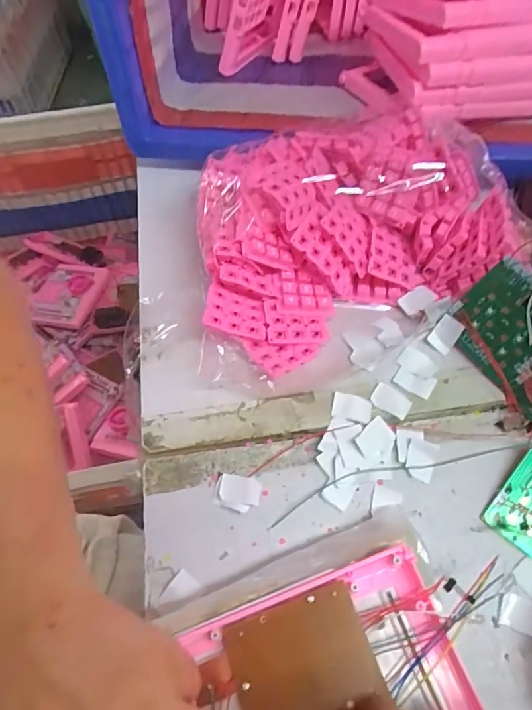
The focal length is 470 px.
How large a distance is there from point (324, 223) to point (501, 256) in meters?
0.137

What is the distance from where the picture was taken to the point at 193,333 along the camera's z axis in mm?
391

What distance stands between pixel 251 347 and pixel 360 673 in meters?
0.224

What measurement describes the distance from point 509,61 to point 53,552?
52.5 cm

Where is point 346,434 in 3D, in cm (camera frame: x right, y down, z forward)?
(6.0, 5.9, 34.5)

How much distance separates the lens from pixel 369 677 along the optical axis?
24.0cm

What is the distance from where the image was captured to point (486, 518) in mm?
324

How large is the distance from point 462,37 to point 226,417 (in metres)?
0.386

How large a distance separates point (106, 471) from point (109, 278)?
0.539 m

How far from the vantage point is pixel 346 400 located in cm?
36.0

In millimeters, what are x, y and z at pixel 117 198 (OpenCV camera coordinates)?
(-375, -395, 1176)

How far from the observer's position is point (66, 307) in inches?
37.39

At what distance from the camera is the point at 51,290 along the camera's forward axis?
39.21 inches

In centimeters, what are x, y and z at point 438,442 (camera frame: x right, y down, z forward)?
(12.9, 6.5, 35.0)

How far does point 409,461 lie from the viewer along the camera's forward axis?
1.126 ft

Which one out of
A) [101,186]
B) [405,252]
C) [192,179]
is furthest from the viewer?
[101,186]

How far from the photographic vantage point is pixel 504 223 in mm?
357

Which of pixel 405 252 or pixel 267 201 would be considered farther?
pixel 405 252

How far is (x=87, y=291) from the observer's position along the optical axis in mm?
974

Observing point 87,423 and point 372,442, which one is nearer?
point 372,442

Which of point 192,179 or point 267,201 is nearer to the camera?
point 267,201

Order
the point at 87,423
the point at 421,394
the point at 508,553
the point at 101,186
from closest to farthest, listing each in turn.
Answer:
the point at 508,553
the point at 421,394
the point at 87,423
the point at 101,186

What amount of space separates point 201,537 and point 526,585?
215 mm
